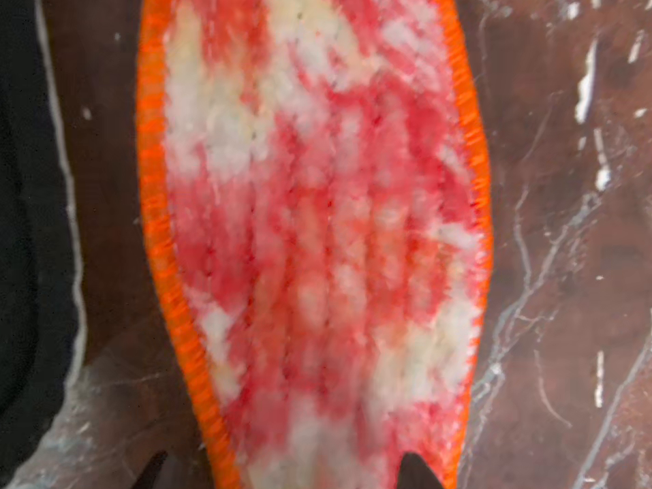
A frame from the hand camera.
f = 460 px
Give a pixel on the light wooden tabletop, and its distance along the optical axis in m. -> I can't see the light wooden tabletop here.
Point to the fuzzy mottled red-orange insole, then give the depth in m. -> column 312, row 164, 0.094 meters
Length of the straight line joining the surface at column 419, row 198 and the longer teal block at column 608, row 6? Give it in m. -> I don't see the longer teal block anywhere in the frame.
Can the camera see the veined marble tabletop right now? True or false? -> true
